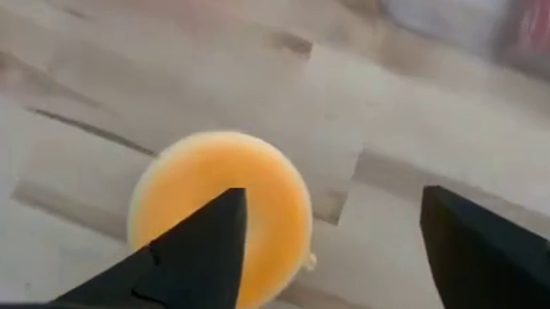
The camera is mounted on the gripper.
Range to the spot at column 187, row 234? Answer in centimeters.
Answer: about 8.1 cm
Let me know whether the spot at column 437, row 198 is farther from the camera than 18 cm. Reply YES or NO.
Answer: NO
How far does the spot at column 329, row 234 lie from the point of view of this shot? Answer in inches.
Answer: about 9.0 in
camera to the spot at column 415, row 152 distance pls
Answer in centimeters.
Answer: about 23.6 cm
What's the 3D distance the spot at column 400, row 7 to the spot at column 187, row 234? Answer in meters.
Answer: about 0.211 m
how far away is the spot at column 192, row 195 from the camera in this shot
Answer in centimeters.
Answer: about 20.2 cm
